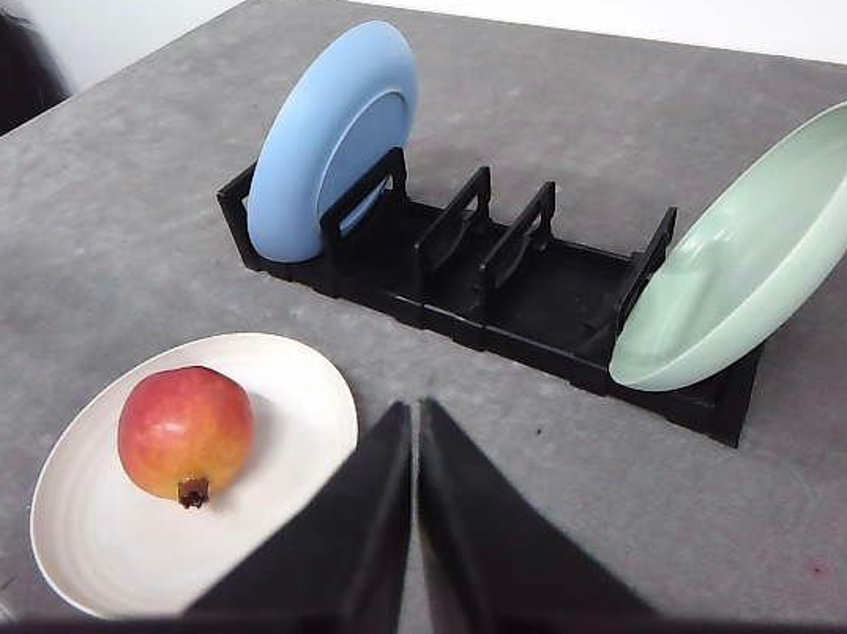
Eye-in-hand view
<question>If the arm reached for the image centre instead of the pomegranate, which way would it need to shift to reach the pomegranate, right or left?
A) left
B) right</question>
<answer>A)</answer>
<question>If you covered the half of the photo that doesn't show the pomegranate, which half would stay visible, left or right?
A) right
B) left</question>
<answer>B)</answer>
